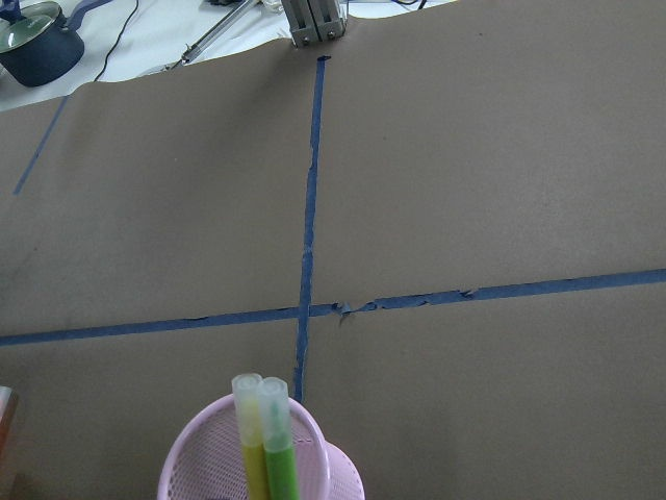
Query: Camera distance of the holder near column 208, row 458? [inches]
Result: 10.7
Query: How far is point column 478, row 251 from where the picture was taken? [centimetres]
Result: 38.3
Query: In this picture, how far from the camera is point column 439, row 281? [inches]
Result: 14.9
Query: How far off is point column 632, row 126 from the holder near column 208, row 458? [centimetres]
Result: 41.8
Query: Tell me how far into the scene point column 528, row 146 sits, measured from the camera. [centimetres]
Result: 42.8
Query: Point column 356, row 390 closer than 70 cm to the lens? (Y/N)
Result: Y
